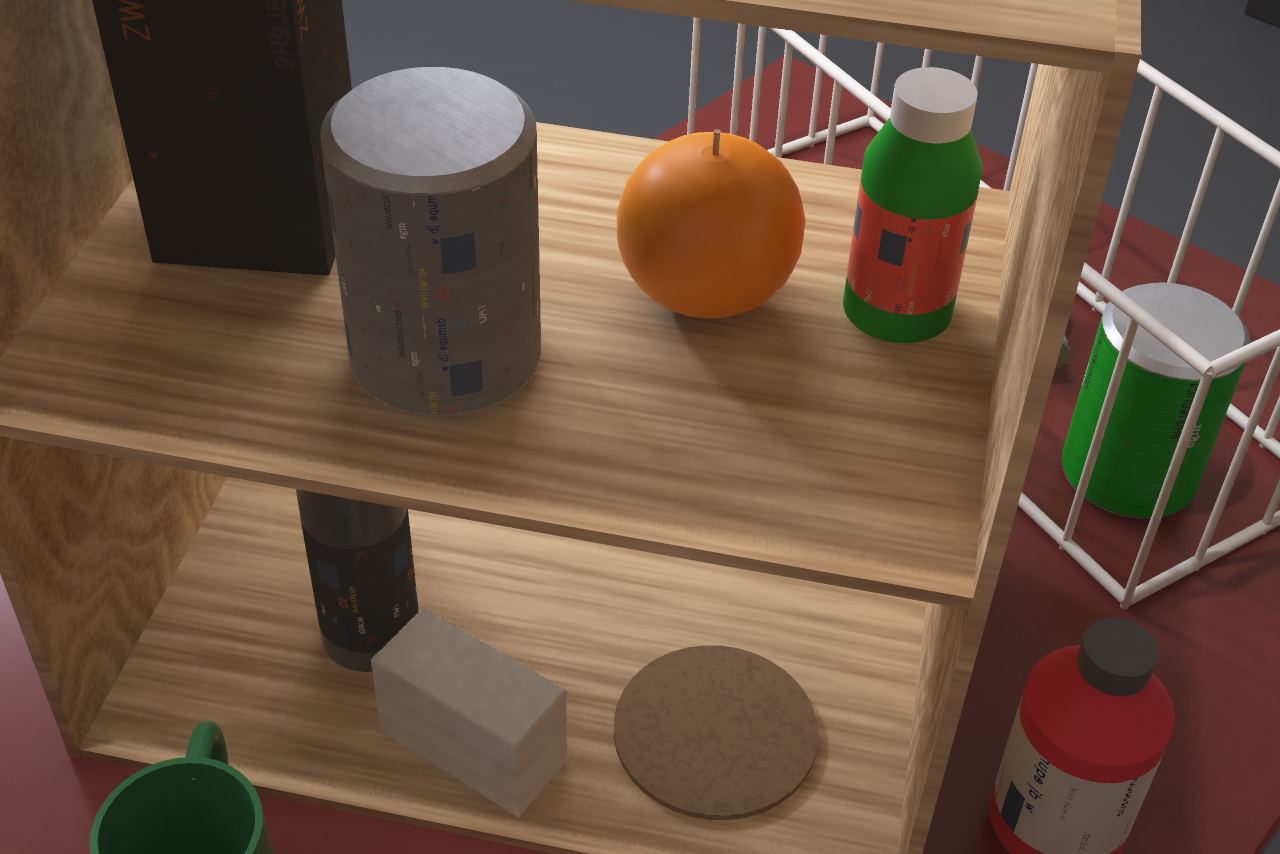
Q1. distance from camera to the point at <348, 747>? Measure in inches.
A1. Approx. 30.2 in

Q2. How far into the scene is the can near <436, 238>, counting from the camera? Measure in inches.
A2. Approx. 21.9 in

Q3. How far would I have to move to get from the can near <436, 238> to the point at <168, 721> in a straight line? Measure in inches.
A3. Approx. 13.1 in

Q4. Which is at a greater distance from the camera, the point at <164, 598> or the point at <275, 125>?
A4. The point at <164, 598>

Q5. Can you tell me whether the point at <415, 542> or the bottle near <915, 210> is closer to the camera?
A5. The bottle near <915, 210>

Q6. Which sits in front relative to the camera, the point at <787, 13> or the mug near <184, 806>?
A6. The point at <787, 13>

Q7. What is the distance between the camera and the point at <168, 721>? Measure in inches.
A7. Approx. 30.5 in

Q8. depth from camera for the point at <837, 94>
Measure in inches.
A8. Approx. 35.5 in

